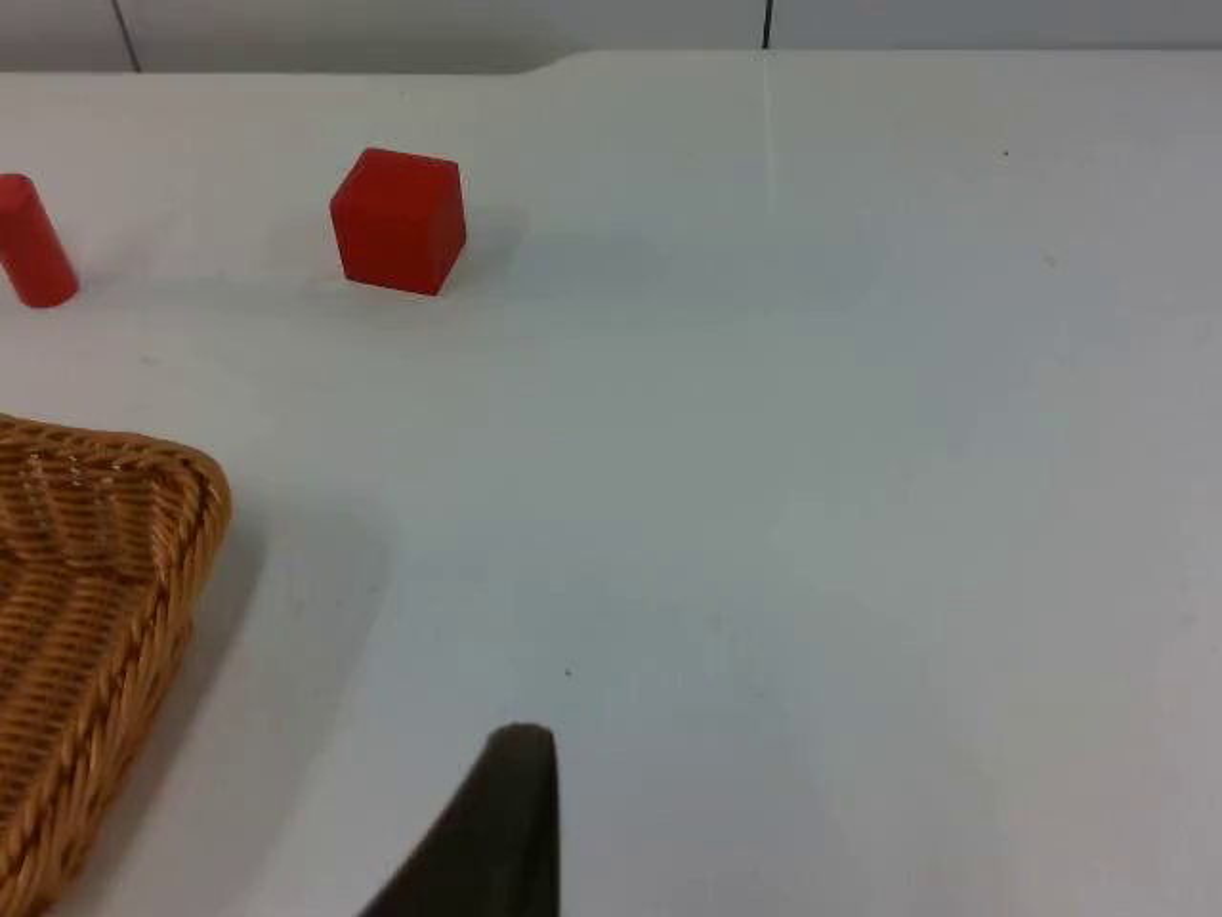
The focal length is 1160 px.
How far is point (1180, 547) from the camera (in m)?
0.483
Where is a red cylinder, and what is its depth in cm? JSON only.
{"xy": [41, 272], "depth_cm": 57.4}
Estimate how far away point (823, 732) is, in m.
0.429
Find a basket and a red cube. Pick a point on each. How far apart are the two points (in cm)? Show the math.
Basket: at (111, 516), depth ~ 45.2 cm
Red cube: at (396, 209), depth ~ 55.8 cm
Difference across the image ~ 17.0 cm
Depth difference = 55.8 - 45.2 = 10.6 cm
Distance = sqrt(difference across the image**2 + depth difference**2) = sqrt(17.0**2 + 10.6**2) = 20.0 cm
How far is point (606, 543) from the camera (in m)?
0.488
